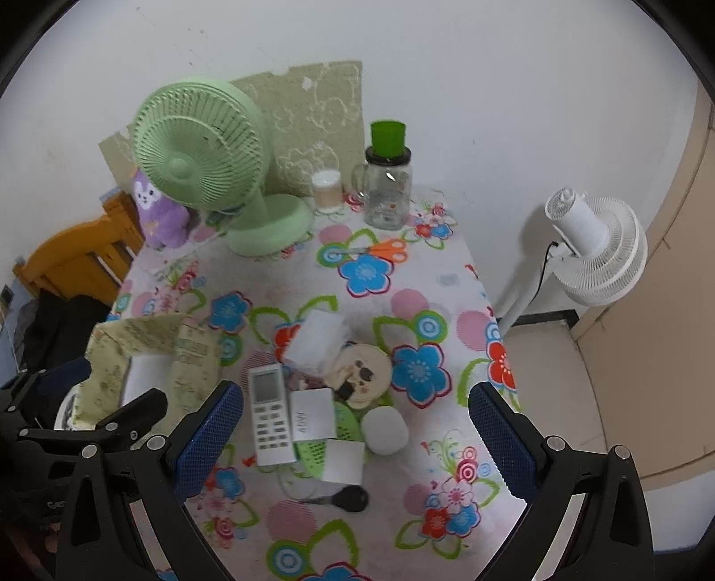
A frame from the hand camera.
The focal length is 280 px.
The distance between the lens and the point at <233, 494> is 244 millimetres.
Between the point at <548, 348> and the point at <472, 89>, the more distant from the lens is the point at <548, 348>.
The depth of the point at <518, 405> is 287 millimetres.
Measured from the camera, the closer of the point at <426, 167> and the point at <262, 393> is the point at <262, 393>.
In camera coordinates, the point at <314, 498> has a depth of 244 millimetres.
